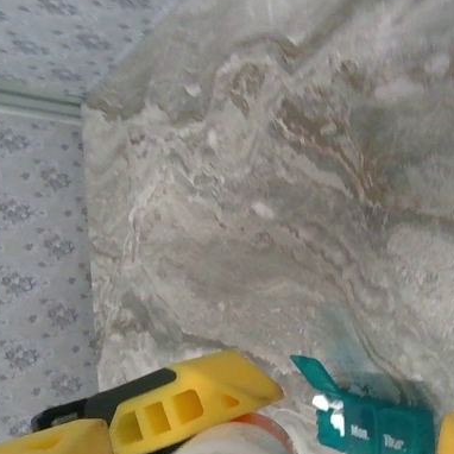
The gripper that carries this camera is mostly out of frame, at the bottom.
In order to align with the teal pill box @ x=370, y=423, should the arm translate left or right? right
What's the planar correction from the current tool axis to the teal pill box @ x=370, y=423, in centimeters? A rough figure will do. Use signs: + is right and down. [7, 15]
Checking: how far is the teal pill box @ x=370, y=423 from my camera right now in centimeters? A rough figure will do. 31
